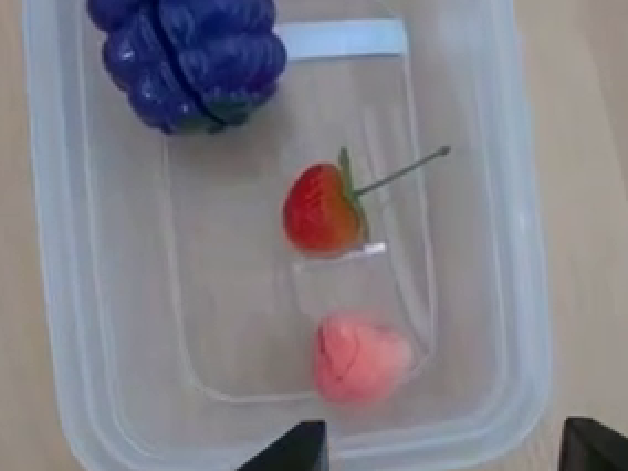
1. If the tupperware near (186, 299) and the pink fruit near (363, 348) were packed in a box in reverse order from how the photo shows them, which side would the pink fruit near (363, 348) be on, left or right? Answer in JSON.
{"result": "left"}
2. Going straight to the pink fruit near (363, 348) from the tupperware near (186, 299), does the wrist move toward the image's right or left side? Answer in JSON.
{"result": "right"}
